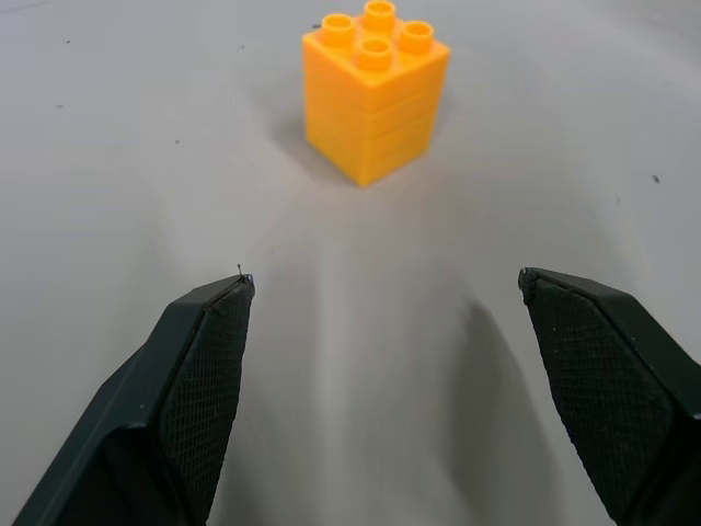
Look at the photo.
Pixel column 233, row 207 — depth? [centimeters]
approx. 13.4 cm
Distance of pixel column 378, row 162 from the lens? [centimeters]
approx. 13.7 cm
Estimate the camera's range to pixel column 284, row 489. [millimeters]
approx. 87 mm
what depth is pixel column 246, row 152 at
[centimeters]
approx. 15.0 cm
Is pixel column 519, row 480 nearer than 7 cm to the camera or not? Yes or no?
no
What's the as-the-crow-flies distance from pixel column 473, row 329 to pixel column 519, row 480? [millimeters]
approx. 36 mm
